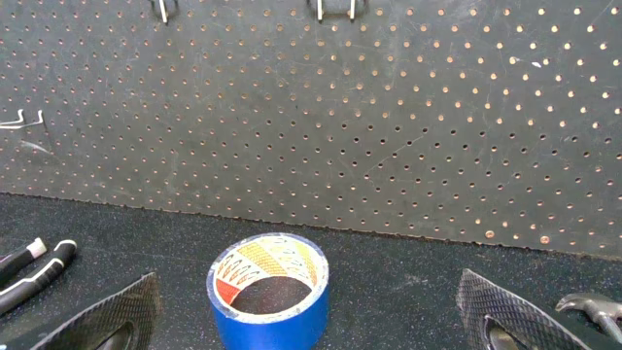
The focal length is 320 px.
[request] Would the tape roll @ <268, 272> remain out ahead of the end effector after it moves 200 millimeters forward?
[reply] no
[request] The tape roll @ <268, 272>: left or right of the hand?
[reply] left
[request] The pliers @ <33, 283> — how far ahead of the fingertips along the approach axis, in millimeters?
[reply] 129
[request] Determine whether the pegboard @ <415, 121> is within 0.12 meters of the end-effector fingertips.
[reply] no
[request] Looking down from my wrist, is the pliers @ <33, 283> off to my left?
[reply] yes
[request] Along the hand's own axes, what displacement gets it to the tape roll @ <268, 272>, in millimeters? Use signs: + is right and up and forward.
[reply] -41, -144, 145
